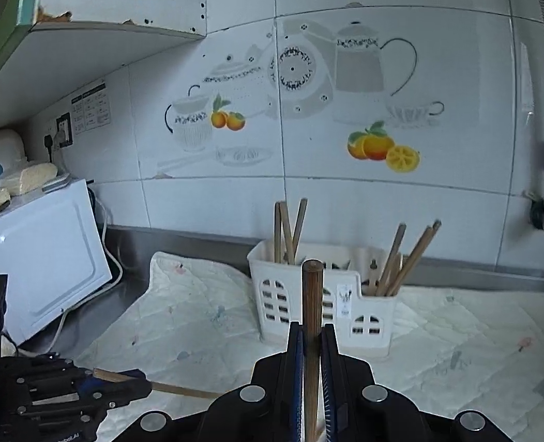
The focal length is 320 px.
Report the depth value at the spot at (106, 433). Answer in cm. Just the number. 29.2
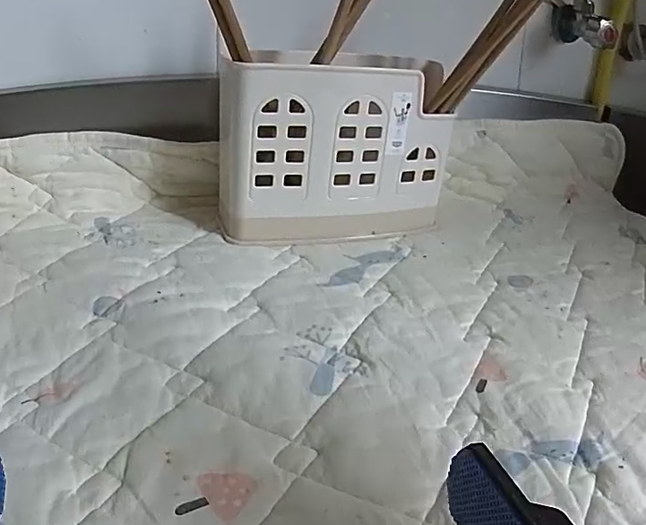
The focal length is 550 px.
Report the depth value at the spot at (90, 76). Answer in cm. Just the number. 44.1
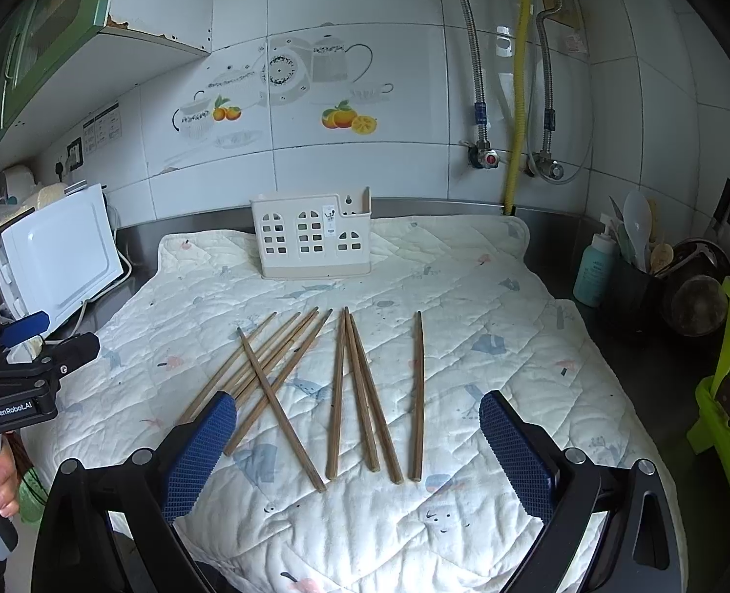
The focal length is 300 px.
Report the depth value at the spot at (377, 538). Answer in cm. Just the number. 15.3
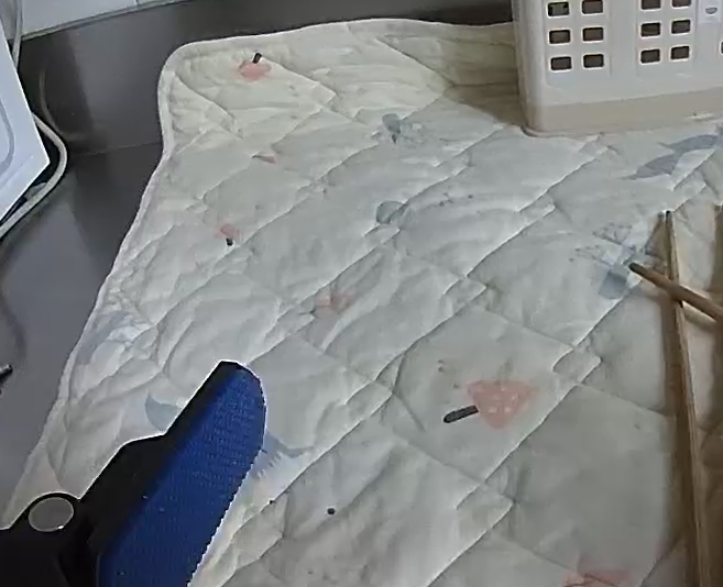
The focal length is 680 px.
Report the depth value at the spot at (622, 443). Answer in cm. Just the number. 24.9
